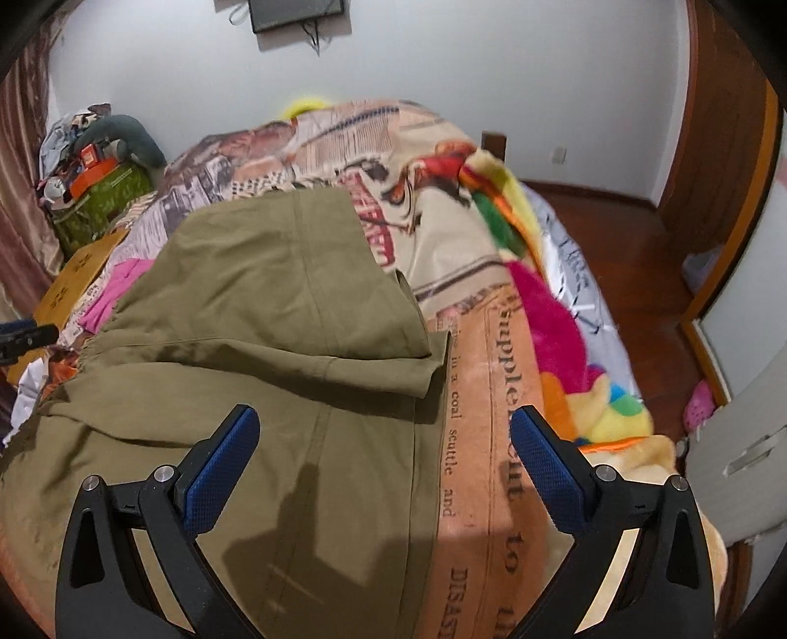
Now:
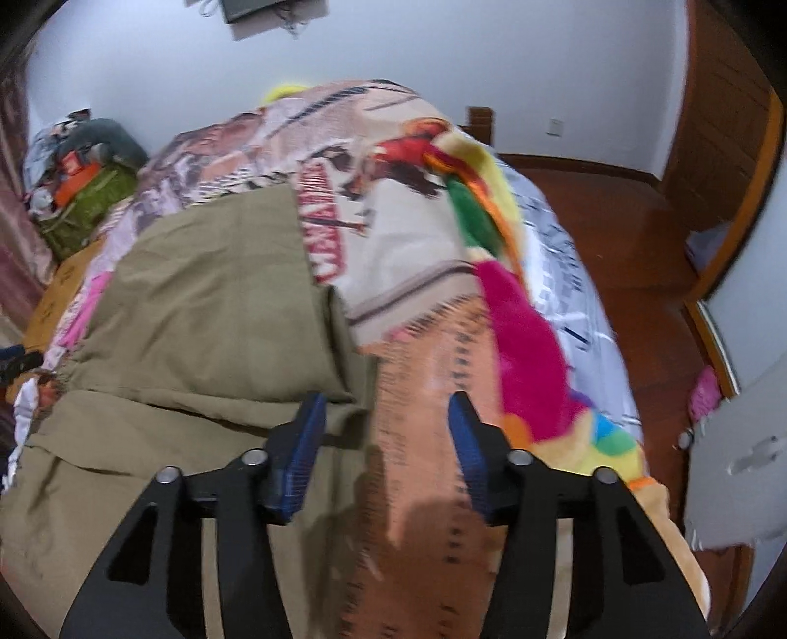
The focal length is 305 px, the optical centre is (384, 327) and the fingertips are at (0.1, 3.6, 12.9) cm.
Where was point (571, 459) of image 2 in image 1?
[593, 410]
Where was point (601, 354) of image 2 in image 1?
[607, 340]
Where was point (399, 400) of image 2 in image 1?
[453, 363]
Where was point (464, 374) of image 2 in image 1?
[506, 342]
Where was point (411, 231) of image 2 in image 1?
[455, 231]
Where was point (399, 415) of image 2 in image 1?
[453, 375]
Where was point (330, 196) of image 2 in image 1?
[372, 201]
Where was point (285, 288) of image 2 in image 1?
[355, 266]
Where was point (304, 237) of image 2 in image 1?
[358, 231]
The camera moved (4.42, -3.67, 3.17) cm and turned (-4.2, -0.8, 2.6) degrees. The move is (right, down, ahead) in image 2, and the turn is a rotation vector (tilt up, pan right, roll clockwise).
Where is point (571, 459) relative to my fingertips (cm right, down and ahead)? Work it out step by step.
In image 1: (593, 410)
Lens distortion: too large to triangulate
Estimated depth ≈ 13.5 cm
Right of the camera ≈ 10.4 cm
Down from the camera ≈ 7.3 cm
From the fingertips = (right, down, depth) - fingertips = (10.4, 7.3, 13.5) - (0.1, 3.6, 12.9) = (10.3, 3.7, 0.6) cm
Between the fingers? no
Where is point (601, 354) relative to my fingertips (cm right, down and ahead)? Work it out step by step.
In image 1: (607, 340)
Lens distortion: too large to triangulate
Estimated depth ≈ 20.9 cm
Right of the camera ≈ 18.3 cm
Down from the camera ≈ 2.2 cm
From the fingertips = (right, down, depth) - fingertips = (18.3, 2.2, 20.9) - (0.1, 3.6, 12.9) = (18.2, -1.4, 8.0) cm
Between the fingers? no
